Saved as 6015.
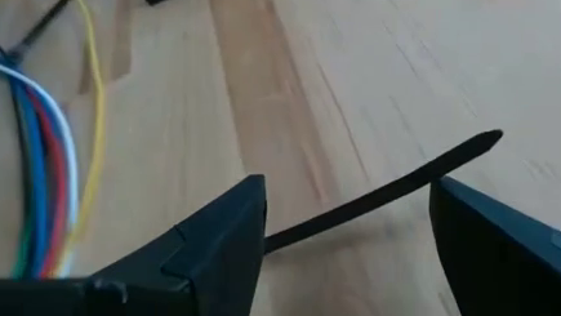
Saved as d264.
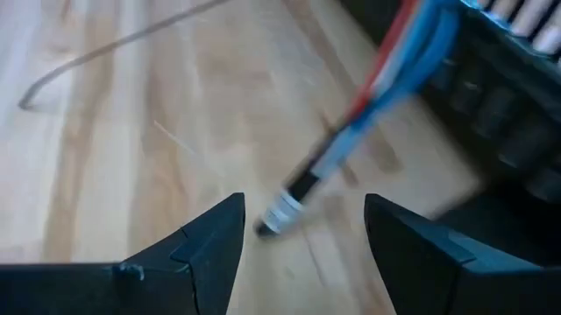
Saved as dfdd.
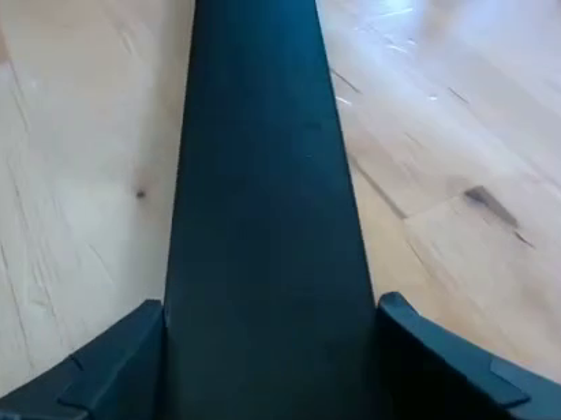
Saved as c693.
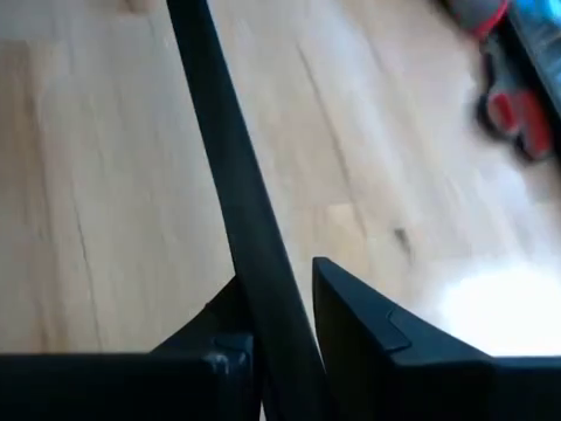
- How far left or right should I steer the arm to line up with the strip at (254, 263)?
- 1.0cm left.
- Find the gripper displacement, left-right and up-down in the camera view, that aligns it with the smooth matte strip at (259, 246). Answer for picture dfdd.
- 0.3cm left; 1.9cm up.
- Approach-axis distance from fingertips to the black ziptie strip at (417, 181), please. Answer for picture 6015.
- 1.6cm.
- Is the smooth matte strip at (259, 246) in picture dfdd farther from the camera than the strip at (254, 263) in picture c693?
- Yes.
